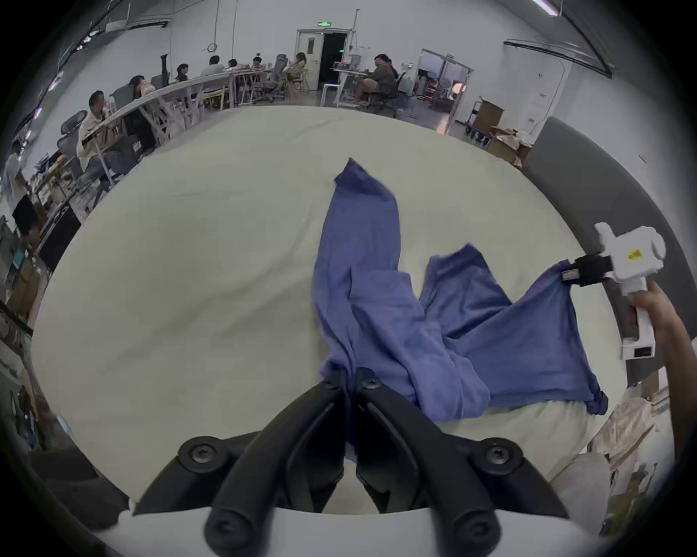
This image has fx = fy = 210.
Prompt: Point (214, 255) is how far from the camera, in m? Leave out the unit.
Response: 0.252

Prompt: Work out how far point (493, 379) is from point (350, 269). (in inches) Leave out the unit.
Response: 9.4

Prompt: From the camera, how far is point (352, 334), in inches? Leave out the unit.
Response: 6.6

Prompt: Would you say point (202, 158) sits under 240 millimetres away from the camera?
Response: Nope.

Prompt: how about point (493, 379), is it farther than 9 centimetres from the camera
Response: Yep.

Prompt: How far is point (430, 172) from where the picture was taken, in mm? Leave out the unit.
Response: 499

